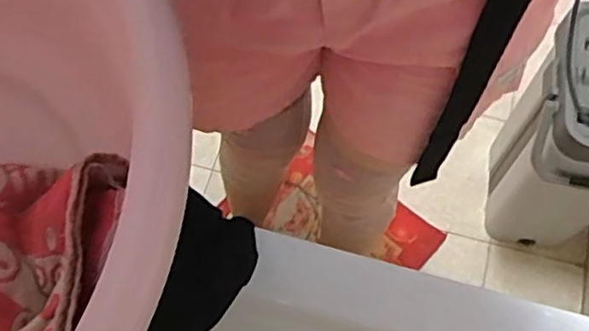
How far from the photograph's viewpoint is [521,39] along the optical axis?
1.743 ft

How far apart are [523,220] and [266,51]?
81.0 cm

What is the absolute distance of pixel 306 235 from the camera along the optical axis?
1270 mm

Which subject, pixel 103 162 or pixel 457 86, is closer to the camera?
pixel 103 162

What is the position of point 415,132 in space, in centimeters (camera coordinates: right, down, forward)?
(11.4, -3.0, 62.6)

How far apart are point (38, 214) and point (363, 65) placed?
0.333m

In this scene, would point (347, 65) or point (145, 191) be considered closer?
point (145, 191)

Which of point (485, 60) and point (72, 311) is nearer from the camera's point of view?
point (72, 311)

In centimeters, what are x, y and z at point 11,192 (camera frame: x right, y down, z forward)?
(-16.2, 1.6, 37.2)

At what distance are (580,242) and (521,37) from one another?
87.2cm

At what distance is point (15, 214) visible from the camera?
1.210 ft

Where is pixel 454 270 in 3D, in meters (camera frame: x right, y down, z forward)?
(0.311, 0.204, 1.268)

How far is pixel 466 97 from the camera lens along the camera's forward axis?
57.4 cm

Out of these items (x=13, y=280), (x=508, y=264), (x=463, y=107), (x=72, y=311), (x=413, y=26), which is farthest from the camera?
(x=508, y=264)

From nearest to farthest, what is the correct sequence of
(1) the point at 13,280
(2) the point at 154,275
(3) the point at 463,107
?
(2) the point at 154,275
(1) the point at 13,280
(3) the point at 463,107

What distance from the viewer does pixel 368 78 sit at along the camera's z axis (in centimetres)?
60.8

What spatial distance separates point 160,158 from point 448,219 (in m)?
1.108

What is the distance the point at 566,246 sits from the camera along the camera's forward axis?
1.272 metres

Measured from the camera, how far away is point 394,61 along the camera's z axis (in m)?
0.567

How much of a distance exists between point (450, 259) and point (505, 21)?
0.839 m

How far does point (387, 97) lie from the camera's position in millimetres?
607

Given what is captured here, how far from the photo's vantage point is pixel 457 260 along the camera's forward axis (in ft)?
4.166
